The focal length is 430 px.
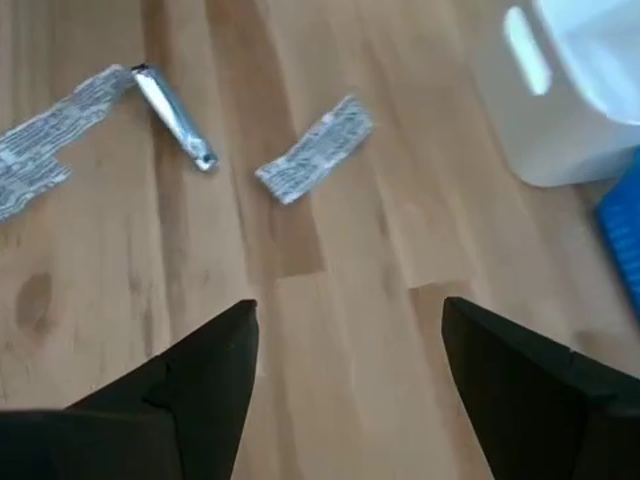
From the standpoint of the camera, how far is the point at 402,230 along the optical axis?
0.261m

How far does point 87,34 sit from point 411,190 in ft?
0.775

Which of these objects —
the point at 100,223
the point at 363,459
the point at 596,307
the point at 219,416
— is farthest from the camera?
the point at 596,307

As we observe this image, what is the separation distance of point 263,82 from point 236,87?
0.018 m

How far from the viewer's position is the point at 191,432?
6.3cm

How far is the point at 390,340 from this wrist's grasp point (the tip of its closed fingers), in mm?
135

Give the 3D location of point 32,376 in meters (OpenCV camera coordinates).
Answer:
(-0.139, 0.066, 0.206)

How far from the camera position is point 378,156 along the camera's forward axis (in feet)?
0.910

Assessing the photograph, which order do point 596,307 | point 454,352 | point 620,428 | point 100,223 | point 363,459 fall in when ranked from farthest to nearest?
point 596,307, point 100,223, point 363,459, point 454,352, point 620,428

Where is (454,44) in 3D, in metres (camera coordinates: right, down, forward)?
(0.100, -0.146, 0.322)

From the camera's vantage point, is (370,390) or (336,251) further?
(336,251)

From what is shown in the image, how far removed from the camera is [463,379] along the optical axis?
94mm

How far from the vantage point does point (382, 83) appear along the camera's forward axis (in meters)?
0.300

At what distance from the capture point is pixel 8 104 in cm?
25.6

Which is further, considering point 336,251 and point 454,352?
point 336,251

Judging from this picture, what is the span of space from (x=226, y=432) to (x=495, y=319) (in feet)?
0.193

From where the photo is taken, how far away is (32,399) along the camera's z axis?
7.98 inches

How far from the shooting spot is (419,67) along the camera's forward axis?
1.015 ft

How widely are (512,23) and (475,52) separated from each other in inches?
2.00

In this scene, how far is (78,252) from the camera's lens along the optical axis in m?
0.230

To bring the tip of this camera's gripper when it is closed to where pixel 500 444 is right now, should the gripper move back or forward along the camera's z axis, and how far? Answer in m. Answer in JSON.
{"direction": "back", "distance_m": 0.029}

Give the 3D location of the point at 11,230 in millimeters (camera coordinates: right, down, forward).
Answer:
(-166, -5, 230)

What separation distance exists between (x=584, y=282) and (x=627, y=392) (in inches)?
9.33

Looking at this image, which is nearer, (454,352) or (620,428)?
(620,428)

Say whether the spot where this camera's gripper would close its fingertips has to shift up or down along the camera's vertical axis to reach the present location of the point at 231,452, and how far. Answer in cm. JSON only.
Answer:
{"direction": "down", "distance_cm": 2.3}

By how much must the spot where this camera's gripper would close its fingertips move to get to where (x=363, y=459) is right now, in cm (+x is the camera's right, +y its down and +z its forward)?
(1.2, 9.0, 10.4)

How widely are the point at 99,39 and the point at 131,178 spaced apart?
0.353ft
